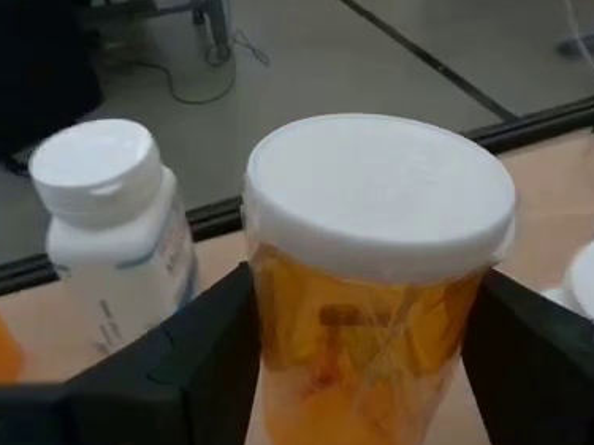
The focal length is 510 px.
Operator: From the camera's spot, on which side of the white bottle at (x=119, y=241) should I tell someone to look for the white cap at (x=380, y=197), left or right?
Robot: Right
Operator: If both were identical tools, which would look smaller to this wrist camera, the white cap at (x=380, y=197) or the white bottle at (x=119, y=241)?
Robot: The white bottle
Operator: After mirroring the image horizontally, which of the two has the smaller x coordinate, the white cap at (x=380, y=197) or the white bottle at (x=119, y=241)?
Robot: The white cap
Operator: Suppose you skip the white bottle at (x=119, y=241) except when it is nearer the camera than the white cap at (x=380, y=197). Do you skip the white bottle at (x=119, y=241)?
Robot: Yes
